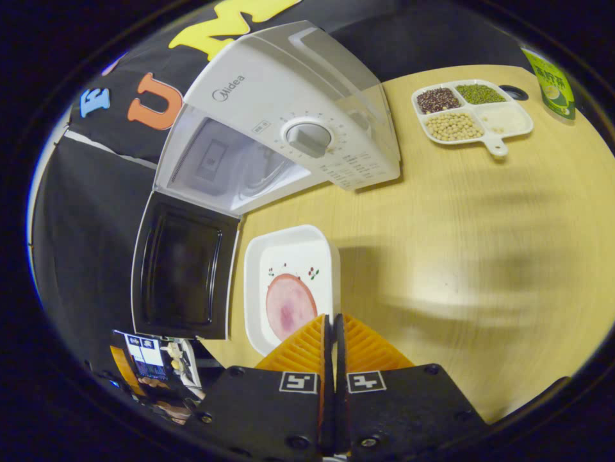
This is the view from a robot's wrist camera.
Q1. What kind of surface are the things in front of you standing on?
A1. A light wooden tabletop

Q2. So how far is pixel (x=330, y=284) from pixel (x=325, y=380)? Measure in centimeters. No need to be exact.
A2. 8

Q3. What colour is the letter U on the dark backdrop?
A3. The letter U is orange.

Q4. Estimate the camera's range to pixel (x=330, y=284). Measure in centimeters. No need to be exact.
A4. 14

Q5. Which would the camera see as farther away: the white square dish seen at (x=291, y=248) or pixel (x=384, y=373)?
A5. white square dish seen at (x=291, y=248)

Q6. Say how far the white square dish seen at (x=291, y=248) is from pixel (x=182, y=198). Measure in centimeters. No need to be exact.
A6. 29

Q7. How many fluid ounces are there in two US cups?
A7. 16 fluid ounces

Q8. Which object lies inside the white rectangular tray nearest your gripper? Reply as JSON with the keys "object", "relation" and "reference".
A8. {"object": "pink oval item", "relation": "in", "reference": "white rectangular tray"}

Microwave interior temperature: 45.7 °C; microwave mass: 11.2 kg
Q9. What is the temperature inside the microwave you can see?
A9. 45.7 °C

